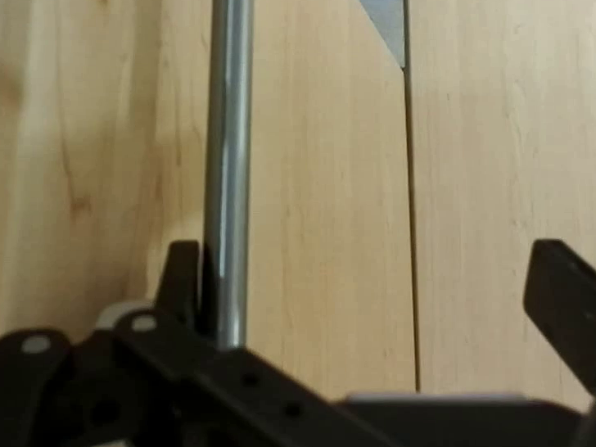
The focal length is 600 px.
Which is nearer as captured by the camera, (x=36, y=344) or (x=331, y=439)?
(x=331, y=439)

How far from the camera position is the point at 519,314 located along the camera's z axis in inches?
20.39

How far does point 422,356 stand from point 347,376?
0.071 metres

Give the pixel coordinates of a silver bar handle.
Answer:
[230, 113]

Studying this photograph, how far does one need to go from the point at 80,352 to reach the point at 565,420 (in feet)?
0.272

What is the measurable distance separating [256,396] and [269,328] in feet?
0.969

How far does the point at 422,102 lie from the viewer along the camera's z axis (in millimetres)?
496

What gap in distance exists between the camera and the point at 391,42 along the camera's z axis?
1.601 feet

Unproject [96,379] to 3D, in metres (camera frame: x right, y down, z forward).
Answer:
(-0.037, 0.029, 0.109)

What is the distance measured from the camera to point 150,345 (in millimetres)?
107

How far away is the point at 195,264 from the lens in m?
0.141

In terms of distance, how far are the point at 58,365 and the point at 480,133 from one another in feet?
1.587

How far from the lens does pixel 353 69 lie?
0.458 metres

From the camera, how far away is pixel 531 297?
168 mm

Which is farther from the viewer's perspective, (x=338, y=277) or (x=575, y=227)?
(x=575, y=227)

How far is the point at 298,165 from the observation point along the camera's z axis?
0.411 m

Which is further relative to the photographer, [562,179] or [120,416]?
[562,179]

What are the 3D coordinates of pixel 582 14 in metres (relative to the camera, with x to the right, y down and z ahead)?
(0.302, -0.224, 0.657)
